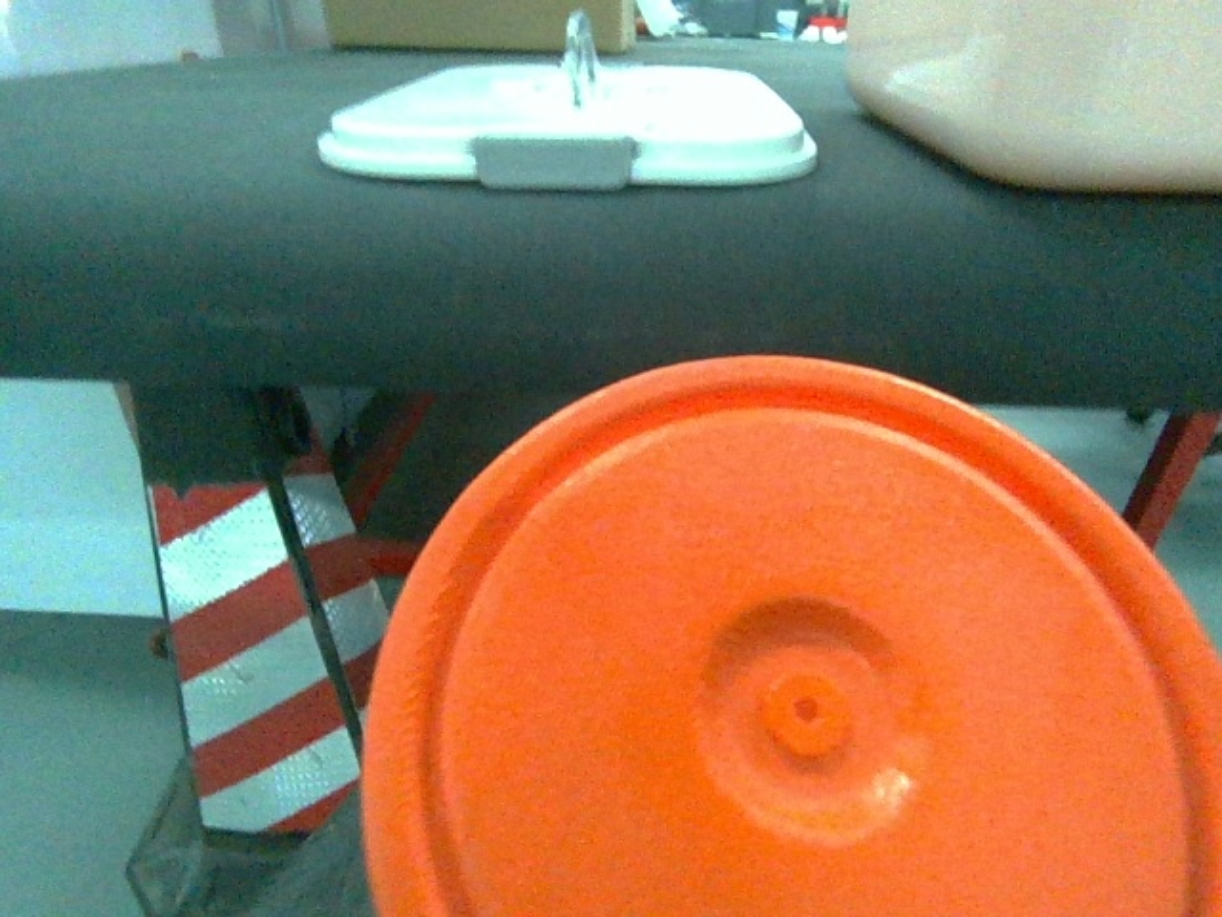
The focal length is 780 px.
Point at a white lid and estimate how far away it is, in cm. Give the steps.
Location: (493, 132)
Edges: (333, 127), (802, 127)
Apparent size = 802 − 333 = 469 px
Actual size ≈ 19.1 cm
Distance from the camera = focal length × actual size ÷ apparent size = 780 × 19.1 ÷ 469 = 31.8 cm
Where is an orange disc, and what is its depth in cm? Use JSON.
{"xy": [770, 639], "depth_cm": 7.4}
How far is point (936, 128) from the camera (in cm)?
33.4
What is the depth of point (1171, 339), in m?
0.288
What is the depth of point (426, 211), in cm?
28.2
